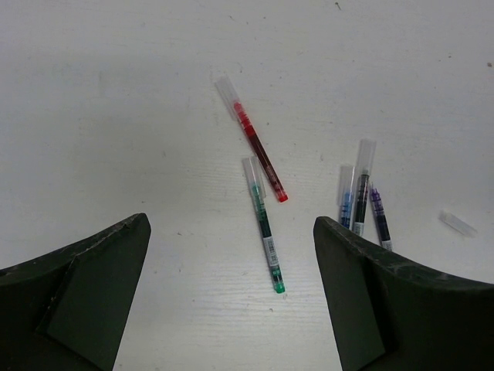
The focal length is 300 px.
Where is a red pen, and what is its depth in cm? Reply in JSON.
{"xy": [224, 84], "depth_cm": 31.6}
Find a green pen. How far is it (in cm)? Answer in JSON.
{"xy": [251, 164], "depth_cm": 31.3}
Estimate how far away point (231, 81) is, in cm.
32.0
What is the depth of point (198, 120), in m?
0.31
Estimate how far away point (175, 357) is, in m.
0.29
